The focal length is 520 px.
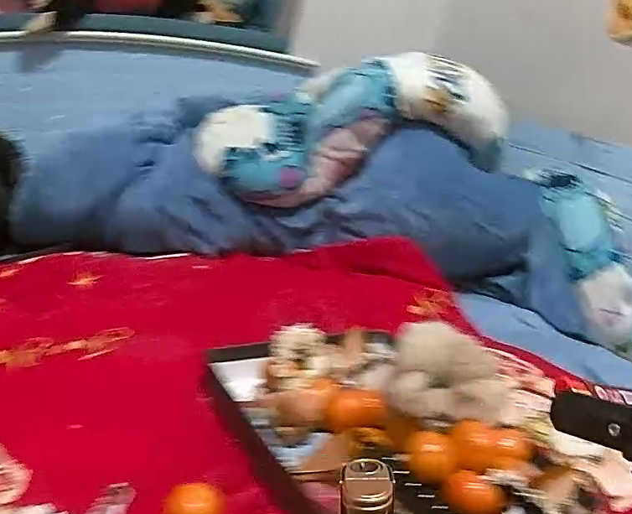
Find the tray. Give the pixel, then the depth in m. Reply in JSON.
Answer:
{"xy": [235, 404], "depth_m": 0.408}

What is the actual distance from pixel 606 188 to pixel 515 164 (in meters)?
0.289

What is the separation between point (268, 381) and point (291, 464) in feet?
0.353

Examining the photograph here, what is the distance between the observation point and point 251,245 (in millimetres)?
883

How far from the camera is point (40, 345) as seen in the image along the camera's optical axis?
50.9cm

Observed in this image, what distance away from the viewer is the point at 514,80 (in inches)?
49.81

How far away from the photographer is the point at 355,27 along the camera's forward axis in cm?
144.9

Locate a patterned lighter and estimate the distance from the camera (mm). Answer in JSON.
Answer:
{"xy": [101, 509], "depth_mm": 292}

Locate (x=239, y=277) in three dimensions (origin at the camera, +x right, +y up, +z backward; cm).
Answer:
(-11.0, -2.7, -73.5)

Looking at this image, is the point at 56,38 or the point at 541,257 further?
the point at 56,38

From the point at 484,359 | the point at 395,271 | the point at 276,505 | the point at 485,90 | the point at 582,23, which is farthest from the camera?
the point at 582,23

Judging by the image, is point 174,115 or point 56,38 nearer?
point 174,115

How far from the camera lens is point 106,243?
0.821 meters

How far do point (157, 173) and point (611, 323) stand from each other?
2.663ft

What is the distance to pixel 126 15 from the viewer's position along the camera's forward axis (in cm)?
118.3

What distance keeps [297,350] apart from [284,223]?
482 mm

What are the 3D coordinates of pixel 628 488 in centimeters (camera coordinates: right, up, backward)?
(30.1, -20.5, -38.7)

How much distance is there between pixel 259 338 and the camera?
0.601m

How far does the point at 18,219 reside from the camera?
80.5cm
